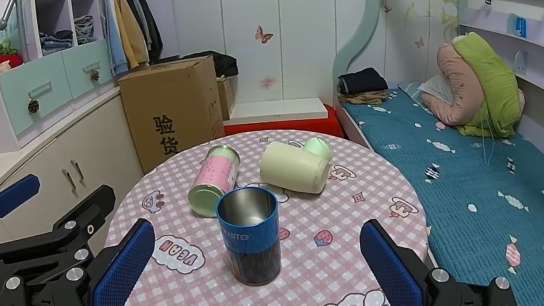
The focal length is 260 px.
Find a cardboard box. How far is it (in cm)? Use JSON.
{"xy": [226, 83], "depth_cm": 158.8}
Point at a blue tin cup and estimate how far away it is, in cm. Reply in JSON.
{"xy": [247, 212], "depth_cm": 28.6}
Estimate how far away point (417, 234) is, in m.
0.311
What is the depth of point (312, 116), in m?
1.570
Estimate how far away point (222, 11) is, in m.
1.566
